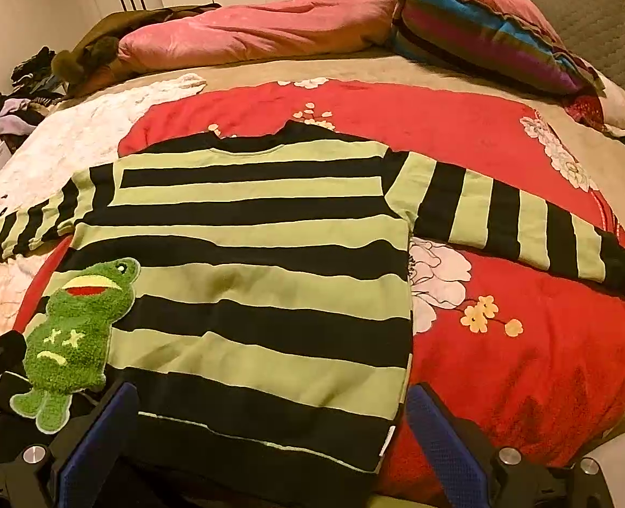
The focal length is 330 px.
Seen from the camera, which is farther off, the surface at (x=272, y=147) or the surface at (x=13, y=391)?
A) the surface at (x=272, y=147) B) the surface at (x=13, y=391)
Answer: A
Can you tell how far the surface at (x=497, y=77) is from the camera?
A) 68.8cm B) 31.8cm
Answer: A
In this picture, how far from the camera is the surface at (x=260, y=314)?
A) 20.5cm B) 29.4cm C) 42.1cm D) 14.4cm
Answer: B
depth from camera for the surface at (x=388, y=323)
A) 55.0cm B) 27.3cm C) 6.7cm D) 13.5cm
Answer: B
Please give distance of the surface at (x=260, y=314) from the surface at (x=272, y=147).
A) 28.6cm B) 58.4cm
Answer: A
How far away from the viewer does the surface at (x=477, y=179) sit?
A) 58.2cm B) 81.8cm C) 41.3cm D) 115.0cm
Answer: C
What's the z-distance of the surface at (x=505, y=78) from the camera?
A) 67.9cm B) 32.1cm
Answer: A
